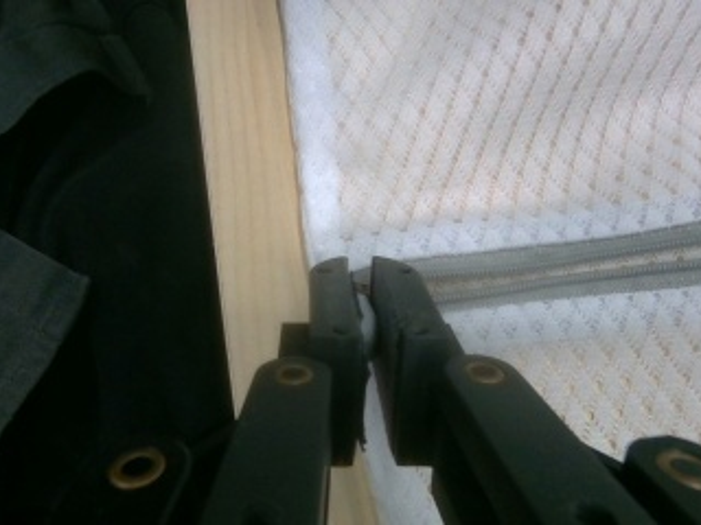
real distance the spot at pixel 224,117 to the spot at pixel 351,73 (centimeters) = 3.9
depth order the spot at pixel 305,359 vs the spot at pixel 224,117 - farther = spot at pixel 224,117
3D distance between the spot at pixel 82,101 and the spot at pixel 296,287 (centimeters) = 11.8
extra depth of the spot at pixel 125,117 over the spot at pixel 531,22 (centimeters) = 3.4
the spot at pixel 351,73 distance from viewpoint (centimeters) = 13.7
the spot at pixel 531,22 to the spot at pixel 305,359 straight line (centimeters) = 12.2
shallower of the spot at pixel 296,287 and the spot at pixel 82,101 = spot at pixel 296,287
